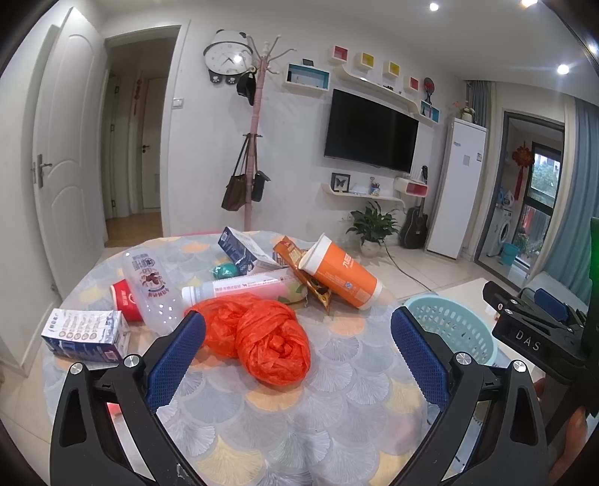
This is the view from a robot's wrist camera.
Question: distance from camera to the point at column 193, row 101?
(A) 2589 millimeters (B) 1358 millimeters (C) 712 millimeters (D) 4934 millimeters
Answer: (B)

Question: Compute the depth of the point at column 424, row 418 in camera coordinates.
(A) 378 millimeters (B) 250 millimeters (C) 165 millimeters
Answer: (C)

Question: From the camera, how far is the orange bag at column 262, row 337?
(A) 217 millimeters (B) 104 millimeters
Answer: (A)

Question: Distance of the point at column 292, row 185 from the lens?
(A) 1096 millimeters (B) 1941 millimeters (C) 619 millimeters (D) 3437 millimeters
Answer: (B)

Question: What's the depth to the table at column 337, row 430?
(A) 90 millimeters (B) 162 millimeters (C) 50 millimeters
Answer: (B)

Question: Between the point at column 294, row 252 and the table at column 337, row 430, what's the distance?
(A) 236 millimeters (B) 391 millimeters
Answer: (A)

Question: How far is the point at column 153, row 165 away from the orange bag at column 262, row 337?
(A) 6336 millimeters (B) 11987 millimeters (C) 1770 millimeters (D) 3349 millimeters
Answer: (D)

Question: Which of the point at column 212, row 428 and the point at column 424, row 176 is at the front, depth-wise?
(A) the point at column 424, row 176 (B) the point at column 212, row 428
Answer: (B)

